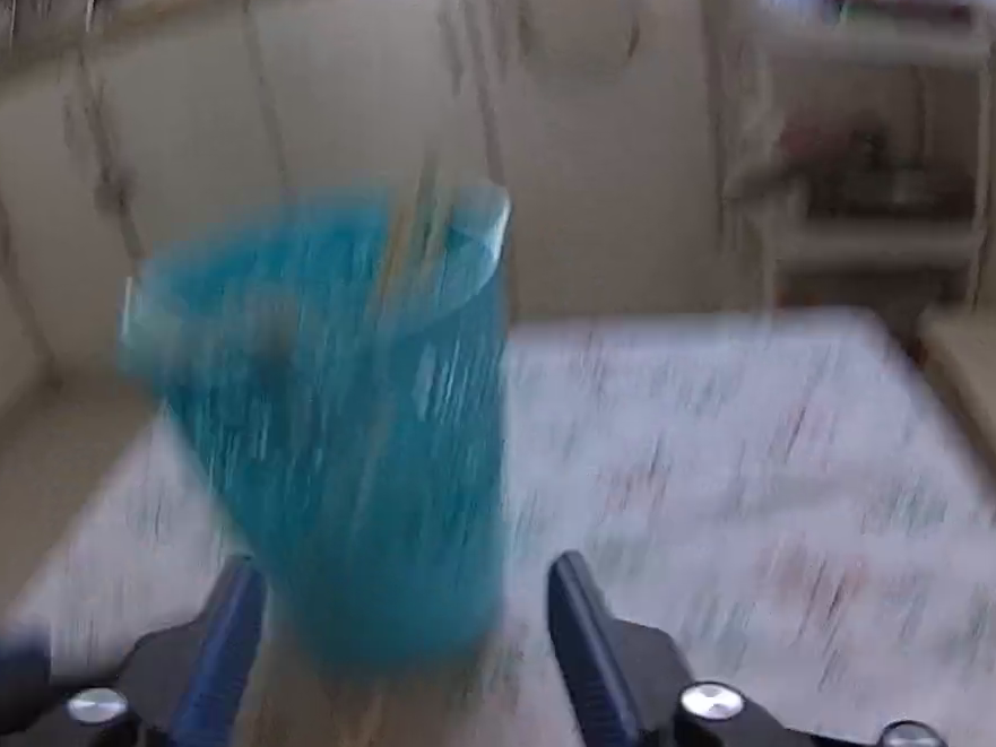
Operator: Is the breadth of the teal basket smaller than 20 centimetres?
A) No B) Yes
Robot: B) Yes
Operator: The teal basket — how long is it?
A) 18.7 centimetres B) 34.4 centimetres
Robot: A) 18.7 centimetres
